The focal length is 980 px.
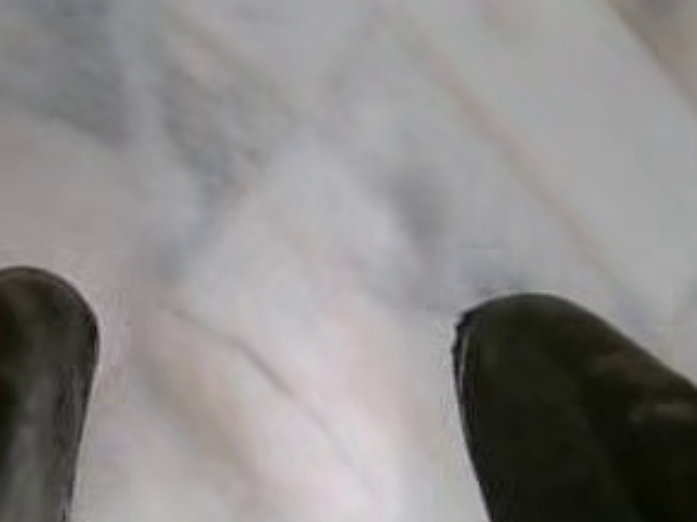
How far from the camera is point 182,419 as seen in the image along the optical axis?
65.7cm

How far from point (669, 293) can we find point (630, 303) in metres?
0.03

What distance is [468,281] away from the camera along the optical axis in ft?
2.30

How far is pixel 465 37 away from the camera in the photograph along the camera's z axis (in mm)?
699

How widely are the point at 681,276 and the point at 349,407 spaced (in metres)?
0.26

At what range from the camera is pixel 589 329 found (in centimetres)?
10.1

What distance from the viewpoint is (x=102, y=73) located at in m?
0.64

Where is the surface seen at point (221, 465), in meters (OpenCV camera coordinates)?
(-0.089, 0.140, 0.662)

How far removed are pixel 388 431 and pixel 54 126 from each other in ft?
1.02

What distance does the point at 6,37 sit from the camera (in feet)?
2.07

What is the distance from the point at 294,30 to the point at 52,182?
19.5 cm

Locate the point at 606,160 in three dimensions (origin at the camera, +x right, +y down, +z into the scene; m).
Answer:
(0.177, -0.070, 0.721)

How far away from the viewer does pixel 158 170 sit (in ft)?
2.14

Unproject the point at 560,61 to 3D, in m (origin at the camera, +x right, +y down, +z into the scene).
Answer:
(0.144, -0.140, 0.714)

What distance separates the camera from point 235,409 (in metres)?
0.67

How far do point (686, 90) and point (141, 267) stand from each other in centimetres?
40.5

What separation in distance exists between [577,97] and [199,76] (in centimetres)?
26.6

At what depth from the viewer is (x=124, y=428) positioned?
0.65 m
